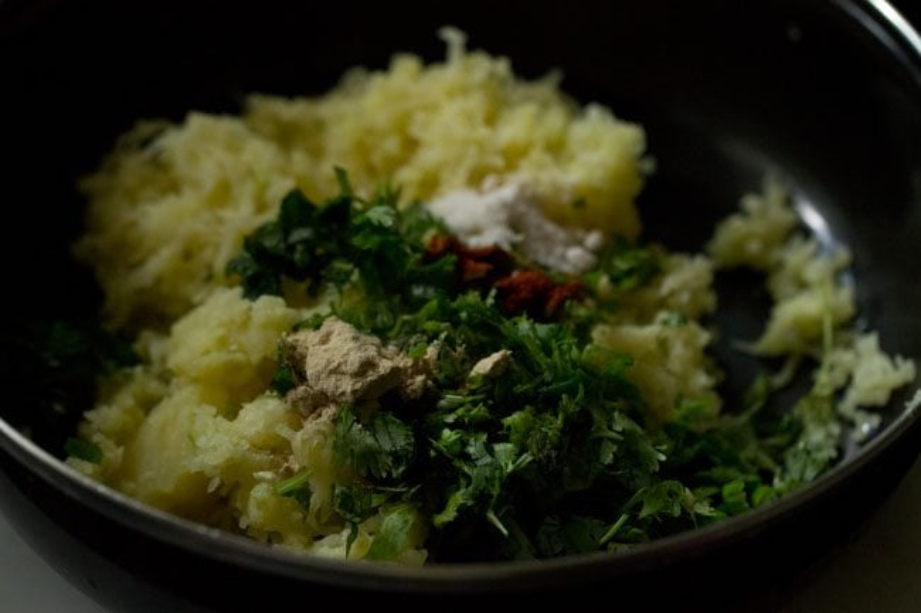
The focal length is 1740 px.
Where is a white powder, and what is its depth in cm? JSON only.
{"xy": [517, 227], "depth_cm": 36.3}
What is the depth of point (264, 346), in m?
0.325
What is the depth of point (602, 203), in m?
0.381
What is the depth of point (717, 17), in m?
0.416
